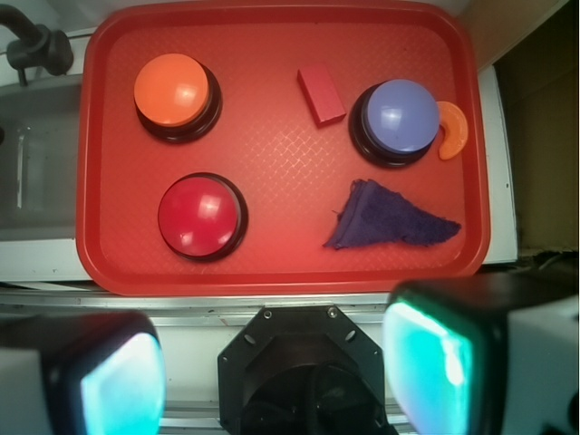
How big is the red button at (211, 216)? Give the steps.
Actual size ≈ 7.7 cm
Opposite edges: (159, 216), (246, 216)
Apparent size = 246 - 159 = 87 px
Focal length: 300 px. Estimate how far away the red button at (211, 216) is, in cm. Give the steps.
Depth = focal length · actual size / apparent size = 300 · 7.7 / 87 = 26.6 cm
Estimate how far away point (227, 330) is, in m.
0.289
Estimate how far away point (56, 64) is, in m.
0.297
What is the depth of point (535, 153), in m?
0.298
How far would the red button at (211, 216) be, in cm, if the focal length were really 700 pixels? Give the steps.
Depth = focal length · actual size / apparent size = 700 · 7.7 / 87 = 62.0 cm
